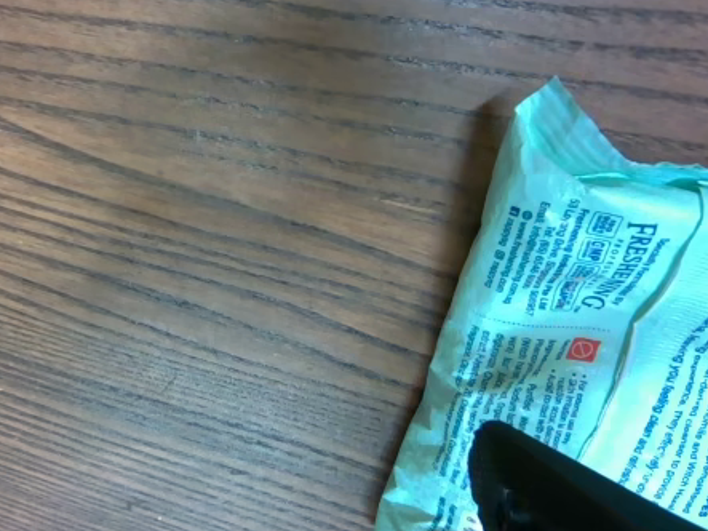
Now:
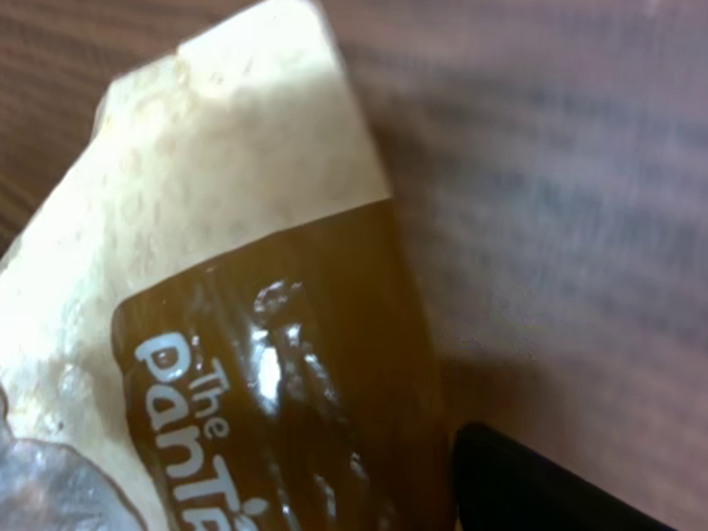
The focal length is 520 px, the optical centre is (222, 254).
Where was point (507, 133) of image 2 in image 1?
out of view
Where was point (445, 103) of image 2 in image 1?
out of view
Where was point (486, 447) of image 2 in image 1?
on the gripper
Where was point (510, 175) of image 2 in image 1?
out of view
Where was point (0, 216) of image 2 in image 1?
out of view
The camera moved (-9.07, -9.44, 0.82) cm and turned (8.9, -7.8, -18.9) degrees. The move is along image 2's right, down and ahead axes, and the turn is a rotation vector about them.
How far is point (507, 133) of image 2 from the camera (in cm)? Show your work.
In image 1: out of view, so can't triangulate
Estimated depth: about 12.8 cm
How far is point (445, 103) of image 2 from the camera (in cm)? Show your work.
In image 1: out of view, so can't triangulate
Estimated depth: about 13.3 cm
